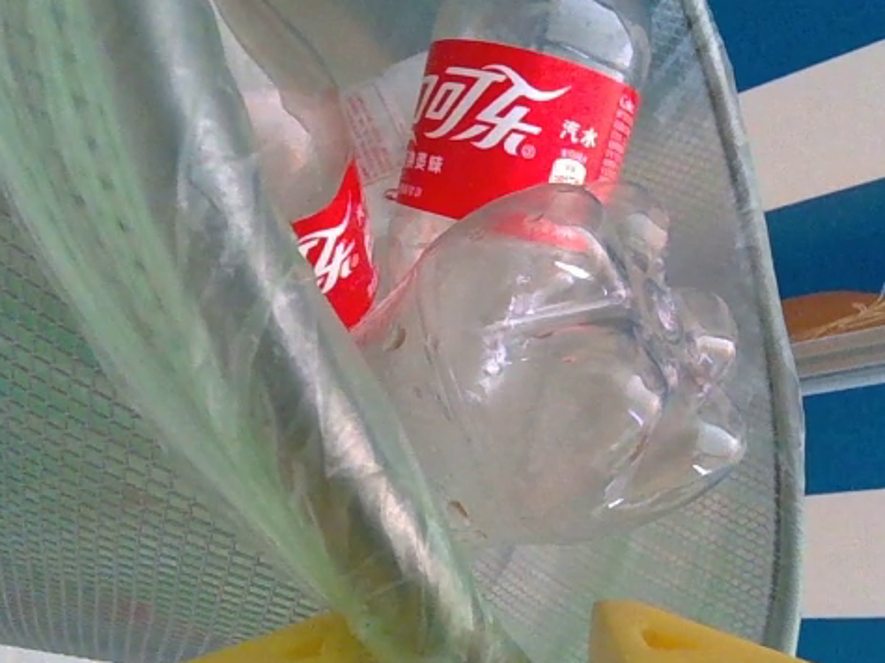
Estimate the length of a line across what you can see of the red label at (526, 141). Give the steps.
Actual span ≈ 5.9 cm
Endpoints: (416, 117), (620, 163)
Span in the image = √((620 - 416)² + (163 - 117)²) = 209 px
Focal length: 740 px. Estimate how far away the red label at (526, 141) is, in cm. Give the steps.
Distance = focal length × actual span / span in the image = 740 × 5.9 / 209 = 20.9 cm
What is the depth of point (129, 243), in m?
0.066
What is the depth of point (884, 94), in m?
0.383
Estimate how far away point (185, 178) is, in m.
0.061
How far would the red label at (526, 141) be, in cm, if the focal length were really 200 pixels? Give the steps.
Distance = focal length × actual span / span in the image = 200 × 5.9 / 209 = 5.6 cm
